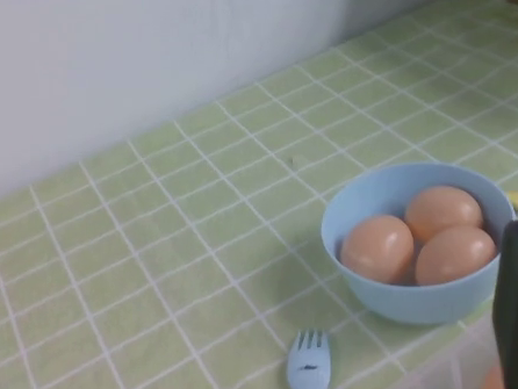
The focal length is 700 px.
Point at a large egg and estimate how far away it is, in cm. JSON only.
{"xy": [441, 208], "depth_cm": 47.1}
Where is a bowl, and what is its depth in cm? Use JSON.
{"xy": [379, 192], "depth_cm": 50.6}
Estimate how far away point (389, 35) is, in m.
0.808
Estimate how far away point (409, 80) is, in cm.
70.9
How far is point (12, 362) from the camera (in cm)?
49.9
